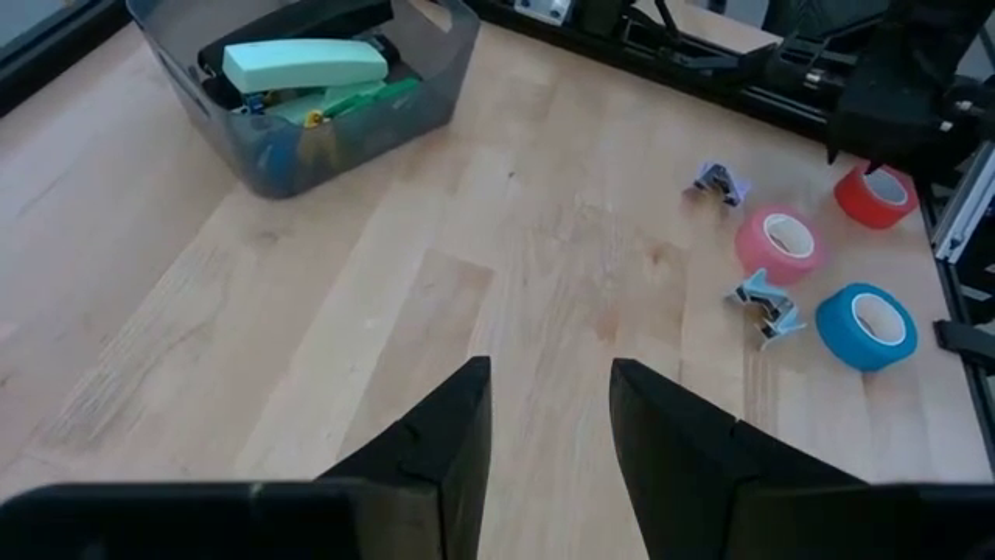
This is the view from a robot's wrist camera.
Q: Coming at the green stapler from the side nearest the gripper: is that from the right or left in the image? Return JSON.
A: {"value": "right"}
Q: If this photo is mirrored horizontally, which side of the green stapler will the pink-red roll at pixel [778, 240] be on, left or right? Return JSON.
A: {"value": "left"}
Q: If the image were mistakenly rotated a full 360 degrees, which side of centre would the blue roll at pixel [866, 325] land on, right or left? Return JSON.
A: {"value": "right"}
Q: If I rotate the picture 270 degrees clockwise, is the gripper above or below the blue roll at pixel [866, 325]? Return JSON.
A: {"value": "below"}
